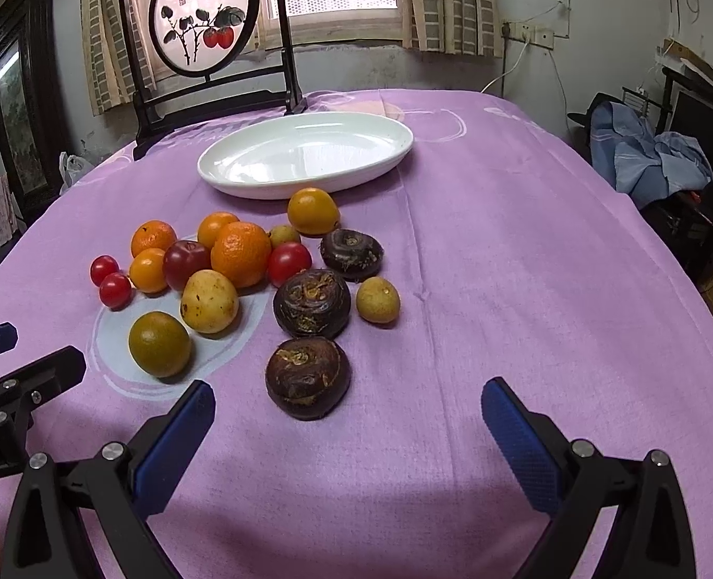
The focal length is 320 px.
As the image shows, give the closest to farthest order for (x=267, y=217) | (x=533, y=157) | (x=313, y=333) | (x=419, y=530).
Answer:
(x=419, y=530)
(x=313, y=333)
(x=267, y=217)
(x=533, y=157)

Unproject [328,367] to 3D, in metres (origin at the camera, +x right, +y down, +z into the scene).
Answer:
(-0.013, 0.036, 0.146)

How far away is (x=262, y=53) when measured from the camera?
0.915 metres

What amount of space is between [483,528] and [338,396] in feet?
0.304

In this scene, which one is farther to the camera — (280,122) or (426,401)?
(280,122)

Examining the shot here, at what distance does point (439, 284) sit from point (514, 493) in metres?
0.136

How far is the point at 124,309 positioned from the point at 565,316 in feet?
1.051

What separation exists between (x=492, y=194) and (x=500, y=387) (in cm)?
23.8

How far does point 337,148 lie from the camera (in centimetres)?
38.5

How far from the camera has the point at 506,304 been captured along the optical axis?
0.186 meters

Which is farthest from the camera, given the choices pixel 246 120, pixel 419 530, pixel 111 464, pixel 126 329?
pixel 246 120

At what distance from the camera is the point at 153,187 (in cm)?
36.9

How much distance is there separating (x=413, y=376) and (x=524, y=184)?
10.10 inches

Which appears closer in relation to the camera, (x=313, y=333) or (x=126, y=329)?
(x=313, y=333)

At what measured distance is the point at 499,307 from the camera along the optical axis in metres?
0.185

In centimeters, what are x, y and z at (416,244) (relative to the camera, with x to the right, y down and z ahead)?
(4.5, -3.4, 23.7)

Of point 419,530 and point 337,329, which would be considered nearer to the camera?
point 419,530

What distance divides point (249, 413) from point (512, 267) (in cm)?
19.3

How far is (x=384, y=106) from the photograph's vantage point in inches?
19.40

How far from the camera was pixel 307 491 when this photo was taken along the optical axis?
120 mm

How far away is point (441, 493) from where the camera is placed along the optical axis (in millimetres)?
115

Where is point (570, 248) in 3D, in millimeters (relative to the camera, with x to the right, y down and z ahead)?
(177, -34, 221)

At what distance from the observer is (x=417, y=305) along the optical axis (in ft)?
0.640
